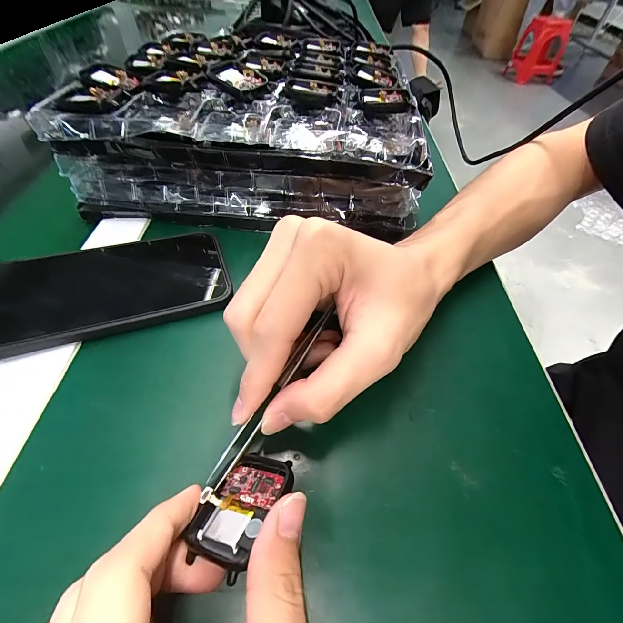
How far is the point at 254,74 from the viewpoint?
0.269 metres

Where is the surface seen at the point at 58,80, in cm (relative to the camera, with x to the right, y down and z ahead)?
(-64.5, -58.8, 80.4)

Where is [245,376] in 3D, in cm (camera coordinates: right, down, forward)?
(-3.1, 3.0, 14.7)

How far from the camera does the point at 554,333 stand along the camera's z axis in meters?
1.188

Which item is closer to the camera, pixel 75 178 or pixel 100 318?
pixel 100 318

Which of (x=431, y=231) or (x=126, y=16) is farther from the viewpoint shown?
(x=126, y=16)

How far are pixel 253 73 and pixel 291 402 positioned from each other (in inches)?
10.93

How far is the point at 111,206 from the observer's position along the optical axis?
26.3cm

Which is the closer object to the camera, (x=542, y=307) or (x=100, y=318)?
(x=100, y=318)

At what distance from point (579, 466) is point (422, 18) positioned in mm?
2444

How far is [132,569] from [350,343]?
0.359 feet

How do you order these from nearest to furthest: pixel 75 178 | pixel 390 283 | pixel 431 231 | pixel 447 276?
pixel 390 283 → pixel 447 276 → pixel 431 231 → pixel 75 178

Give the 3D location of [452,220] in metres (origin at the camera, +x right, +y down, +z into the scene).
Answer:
(0.099, -0.064, 0.221)

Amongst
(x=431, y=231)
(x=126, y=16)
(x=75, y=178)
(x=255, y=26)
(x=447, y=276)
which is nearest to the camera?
(x=447, y=276)

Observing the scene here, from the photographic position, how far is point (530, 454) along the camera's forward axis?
173 mm

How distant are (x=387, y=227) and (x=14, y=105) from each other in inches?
37.57

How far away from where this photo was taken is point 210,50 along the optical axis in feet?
1.108

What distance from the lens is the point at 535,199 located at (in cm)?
25.3

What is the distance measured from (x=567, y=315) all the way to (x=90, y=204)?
1.506 m

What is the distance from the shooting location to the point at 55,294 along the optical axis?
20.9 centimetres

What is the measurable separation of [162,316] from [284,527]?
5.72 inches

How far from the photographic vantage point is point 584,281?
127.9 cm

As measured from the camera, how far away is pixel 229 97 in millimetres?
263
